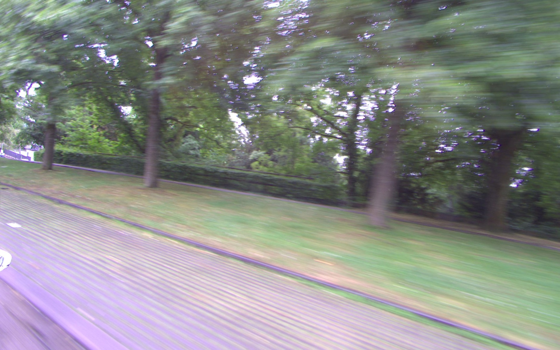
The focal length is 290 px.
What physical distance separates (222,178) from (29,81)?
35.1ft

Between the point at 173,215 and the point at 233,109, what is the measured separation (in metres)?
4.11

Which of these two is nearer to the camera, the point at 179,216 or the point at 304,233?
the point at 304,233

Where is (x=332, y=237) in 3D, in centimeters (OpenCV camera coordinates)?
(111, 114, 620)

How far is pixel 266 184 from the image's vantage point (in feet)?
50.6

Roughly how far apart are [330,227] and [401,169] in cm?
1635

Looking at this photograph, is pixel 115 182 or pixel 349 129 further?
pixel 349 129

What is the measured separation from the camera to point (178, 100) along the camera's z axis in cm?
1340

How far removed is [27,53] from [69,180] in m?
6.88

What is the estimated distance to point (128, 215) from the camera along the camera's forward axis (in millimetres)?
6860

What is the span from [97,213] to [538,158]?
67.5ft

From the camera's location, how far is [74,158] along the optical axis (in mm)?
20351

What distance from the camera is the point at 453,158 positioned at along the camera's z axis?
16461 millimetres

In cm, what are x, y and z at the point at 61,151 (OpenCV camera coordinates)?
(-1635, -226, 2137)

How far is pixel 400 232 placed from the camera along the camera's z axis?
284 inches

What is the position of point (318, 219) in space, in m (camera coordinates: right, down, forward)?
(1.05, 0.99, 8.03)

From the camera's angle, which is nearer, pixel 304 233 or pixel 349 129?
pixel 304 233

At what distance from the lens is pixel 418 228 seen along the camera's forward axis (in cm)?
939

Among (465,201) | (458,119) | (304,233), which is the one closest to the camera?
(458,119)

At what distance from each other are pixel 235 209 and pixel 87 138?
20.4m

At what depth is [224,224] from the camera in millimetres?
6508

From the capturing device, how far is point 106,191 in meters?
9.31

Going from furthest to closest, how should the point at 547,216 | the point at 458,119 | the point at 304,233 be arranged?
the point at 547,216 > the point at 304,233 > the point at 458,119
